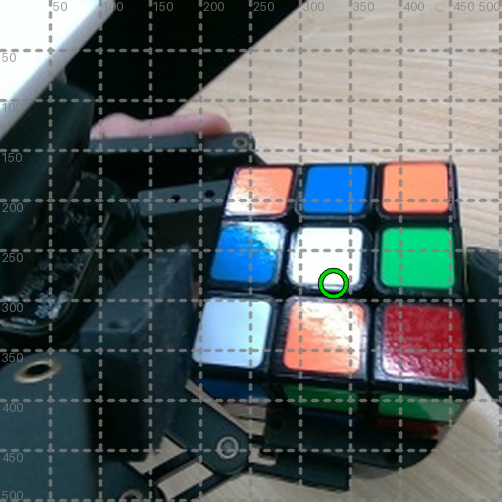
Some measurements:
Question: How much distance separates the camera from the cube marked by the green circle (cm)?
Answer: 8.9

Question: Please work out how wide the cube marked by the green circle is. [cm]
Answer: 4.9

